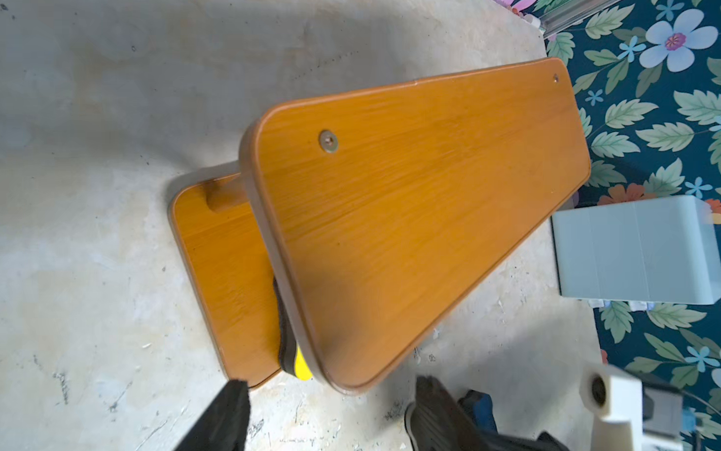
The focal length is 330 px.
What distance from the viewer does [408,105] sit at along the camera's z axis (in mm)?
147

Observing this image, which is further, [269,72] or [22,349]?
[269,72]

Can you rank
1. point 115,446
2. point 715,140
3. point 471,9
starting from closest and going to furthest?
point 115,446 < point 471,9 < point 715,140

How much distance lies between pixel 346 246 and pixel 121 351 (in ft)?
0.539

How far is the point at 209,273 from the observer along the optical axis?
0.217 metres

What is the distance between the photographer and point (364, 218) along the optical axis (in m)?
0.125

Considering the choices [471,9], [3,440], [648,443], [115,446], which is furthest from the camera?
[471,9]

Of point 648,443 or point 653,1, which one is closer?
point 648,443

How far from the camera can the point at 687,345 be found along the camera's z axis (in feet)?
2.032

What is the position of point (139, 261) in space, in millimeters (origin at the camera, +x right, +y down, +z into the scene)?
(-138, 21, 198)

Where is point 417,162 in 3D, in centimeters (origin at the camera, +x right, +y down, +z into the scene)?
(2.5, -2.6, 14.8)

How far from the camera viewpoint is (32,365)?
0.164 m

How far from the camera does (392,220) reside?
0.135m

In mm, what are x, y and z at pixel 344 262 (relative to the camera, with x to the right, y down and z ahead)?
(-6, 12, 118)

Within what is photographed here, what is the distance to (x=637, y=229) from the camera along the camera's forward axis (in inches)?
19.67

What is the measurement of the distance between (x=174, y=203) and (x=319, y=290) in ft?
0.488

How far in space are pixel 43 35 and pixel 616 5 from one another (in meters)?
0.848

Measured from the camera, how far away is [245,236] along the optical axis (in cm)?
23.5

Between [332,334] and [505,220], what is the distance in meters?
0.128

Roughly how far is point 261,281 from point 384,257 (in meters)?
0.139

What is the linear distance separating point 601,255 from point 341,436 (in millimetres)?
473

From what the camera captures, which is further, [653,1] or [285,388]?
[653,1]

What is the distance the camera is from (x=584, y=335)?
629 mm
